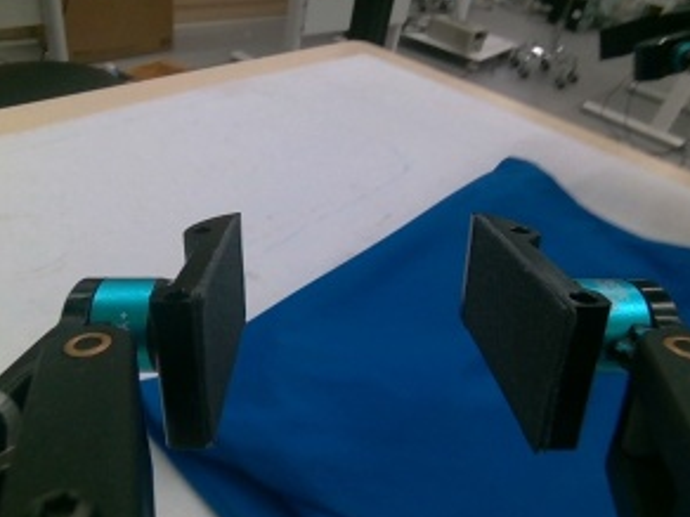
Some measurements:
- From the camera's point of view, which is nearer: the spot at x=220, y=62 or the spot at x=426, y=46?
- the spot at x=220, y=62
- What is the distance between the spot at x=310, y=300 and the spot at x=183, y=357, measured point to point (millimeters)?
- 184 mm
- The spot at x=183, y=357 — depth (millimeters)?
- 79 mm
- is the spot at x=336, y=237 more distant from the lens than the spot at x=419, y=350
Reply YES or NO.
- YES
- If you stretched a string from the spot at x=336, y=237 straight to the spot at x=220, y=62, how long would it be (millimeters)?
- 2191 mm
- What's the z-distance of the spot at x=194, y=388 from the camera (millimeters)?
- 80 mm
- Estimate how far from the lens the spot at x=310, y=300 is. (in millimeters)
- 262 mm
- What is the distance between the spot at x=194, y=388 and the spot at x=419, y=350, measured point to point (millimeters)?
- 187 mm
